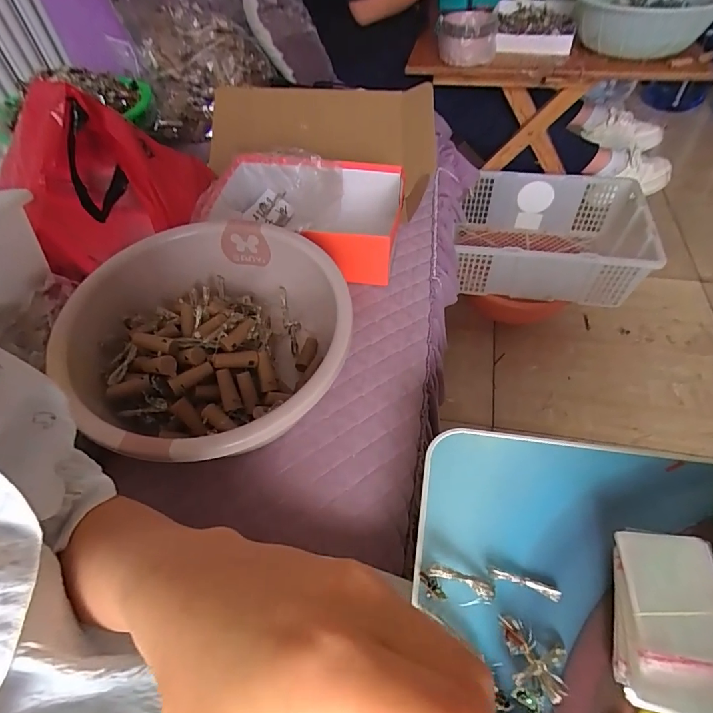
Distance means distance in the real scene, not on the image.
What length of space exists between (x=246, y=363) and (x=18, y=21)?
1219 millimetres

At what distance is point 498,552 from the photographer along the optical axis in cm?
39.5

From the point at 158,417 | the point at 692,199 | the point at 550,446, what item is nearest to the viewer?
the point at 550,446

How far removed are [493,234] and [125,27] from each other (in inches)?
39.59

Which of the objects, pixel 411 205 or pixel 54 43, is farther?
pixel 54 43

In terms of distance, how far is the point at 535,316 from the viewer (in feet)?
3.623

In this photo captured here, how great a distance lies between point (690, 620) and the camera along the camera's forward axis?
31.5 centimetres

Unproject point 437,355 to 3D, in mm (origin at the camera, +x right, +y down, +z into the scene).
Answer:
(128, -2, 681)

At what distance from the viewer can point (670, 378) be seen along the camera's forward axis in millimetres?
1029

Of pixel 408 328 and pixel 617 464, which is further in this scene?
pixel 408 328

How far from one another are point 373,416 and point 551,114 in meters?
0.918

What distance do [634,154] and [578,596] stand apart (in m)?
1.213

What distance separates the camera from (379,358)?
61.8 cm

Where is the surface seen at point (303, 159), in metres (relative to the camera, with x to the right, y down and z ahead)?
(-0.089, -0.329, 0.721)

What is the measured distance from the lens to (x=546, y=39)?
896 millimetres

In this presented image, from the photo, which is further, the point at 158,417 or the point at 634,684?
the point at 158,417

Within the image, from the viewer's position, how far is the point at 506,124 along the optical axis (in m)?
1.162

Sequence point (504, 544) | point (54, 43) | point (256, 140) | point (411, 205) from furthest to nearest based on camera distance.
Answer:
1. point (54, 43)
2. point (256, 140)
3. point (411, 205)
4. point (504, 544)

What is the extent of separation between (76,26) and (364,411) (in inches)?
46.75

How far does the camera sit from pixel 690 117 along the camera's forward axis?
5.467 feet

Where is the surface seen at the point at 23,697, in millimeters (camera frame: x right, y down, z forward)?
(-152, 156, 197)

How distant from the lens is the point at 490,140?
123.6 cm

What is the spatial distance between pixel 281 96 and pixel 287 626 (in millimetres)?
982
